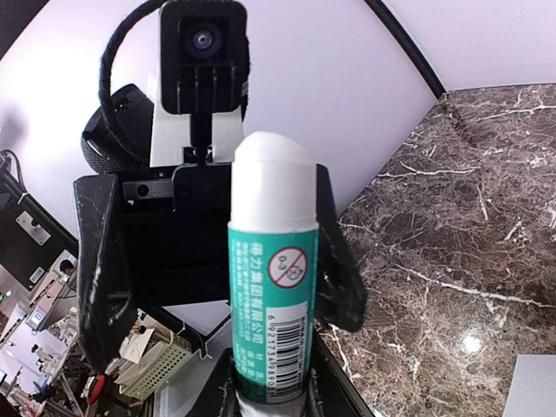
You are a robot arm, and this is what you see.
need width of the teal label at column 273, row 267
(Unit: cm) I'd estimate 2.0 centimetres.
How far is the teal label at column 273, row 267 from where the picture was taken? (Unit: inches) 2.6 inches or so.
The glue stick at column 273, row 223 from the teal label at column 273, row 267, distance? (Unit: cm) Best guess: 1.0 centimetres.
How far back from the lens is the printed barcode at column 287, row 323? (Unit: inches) 2.7 inches or so.
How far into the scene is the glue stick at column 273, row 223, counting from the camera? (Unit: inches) It's roughly 2.6 inches from the lens.
